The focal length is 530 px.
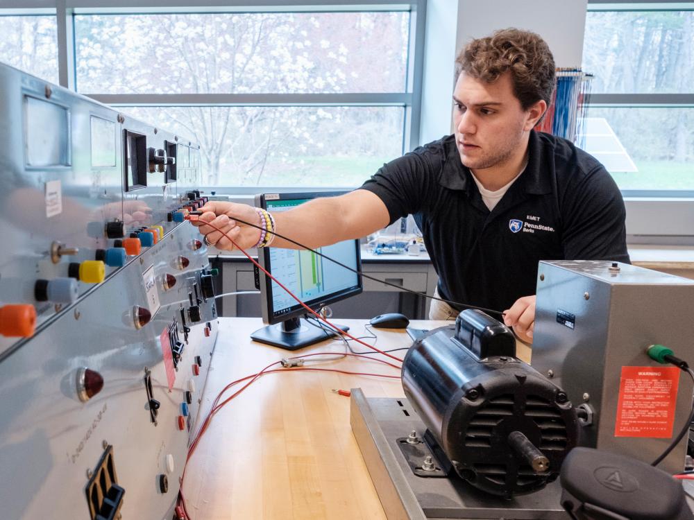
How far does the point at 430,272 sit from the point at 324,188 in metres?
1.09

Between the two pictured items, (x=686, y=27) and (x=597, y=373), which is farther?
(x=686, y=27)

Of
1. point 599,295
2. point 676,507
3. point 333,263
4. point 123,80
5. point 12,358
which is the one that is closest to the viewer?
point 12,358

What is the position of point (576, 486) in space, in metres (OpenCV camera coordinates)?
(0.21, 0.21, 0.49)

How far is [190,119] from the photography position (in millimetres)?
3365

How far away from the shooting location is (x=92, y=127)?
573 millimetres

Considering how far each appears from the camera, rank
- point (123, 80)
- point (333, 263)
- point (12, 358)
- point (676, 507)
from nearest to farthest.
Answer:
1. point (12, 358)
2. point (676, 507)
3. point (333, 263)
4. point (123, 80)

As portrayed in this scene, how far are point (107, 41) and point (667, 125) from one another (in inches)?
142

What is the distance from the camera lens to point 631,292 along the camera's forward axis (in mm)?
731

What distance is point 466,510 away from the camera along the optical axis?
722mm

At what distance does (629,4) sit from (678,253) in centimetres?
156

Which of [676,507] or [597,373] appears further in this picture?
[597,373]

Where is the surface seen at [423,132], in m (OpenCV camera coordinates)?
(0.48, -0.80, 3.37)

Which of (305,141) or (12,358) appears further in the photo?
(305,141)

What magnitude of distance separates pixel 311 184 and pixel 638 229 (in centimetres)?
210

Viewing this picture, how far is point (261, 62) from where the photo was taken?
3.31 meters

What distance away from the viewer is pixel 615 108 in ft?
11.3

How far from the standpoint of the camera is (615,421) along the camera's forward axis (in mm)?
772

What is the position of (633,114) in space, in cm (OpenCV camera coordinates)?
(186, -95, 346)

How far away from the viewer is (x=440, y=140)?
1.83m

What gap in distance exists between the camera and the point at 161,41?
3281mm

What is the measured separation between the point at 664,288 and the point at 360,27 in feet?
9.89

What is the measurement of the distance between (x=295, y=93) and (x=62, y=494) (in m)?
3.12
